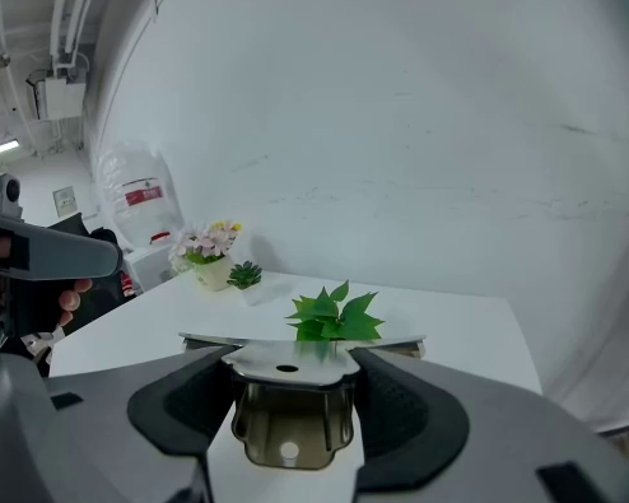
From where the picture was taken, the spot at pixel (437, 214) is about 0.338 metres away.
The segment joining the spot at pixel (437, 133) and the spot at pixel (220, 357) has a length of 0.427 metres.
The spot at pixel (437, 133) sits 0.285 metres from the camera.
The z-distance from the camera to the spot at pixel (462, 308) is 0.289 metres.
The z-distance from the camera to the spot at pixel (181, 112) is 0.550 metres.
